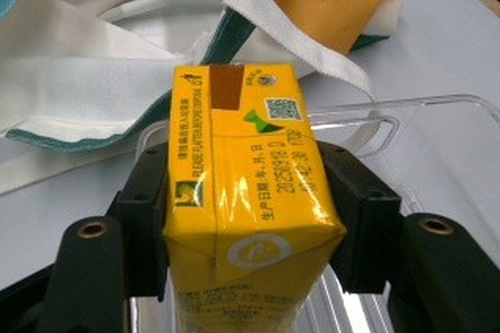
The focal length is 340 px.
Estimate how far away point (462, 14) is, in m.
0.343
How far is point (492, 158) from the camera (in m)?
0.234
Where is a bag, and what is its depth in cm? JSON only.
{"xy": [79, 27], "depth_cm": 26.5}
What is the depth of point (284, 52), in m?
0.244
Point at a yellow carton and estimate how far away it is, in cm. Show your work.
Location: (256, 229)
Edges: (169, 199), (330, 199)
Size in the image = 330 - 169 = 161 px
Real size ≈ 3.2 cm
Distance from the camera = focal length · real size / size in the image = 340 · 3.2 / 161 = 6.8 cm
